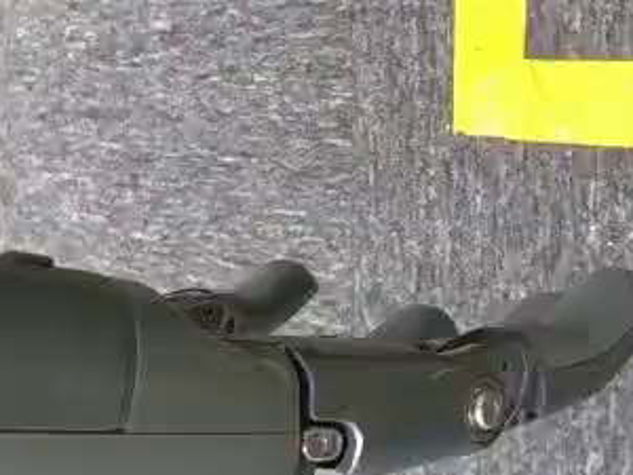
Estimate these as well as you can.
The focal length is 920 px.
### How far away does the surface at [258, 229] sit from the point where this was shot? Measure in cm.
approx. 85.6 cm

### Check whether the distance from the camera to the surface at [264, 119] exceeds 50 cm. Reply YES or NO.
YES

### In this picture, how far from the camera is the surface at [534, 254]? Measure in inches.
approx. 26.7 in

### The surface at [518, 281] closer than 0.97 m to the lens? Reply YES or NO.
YES

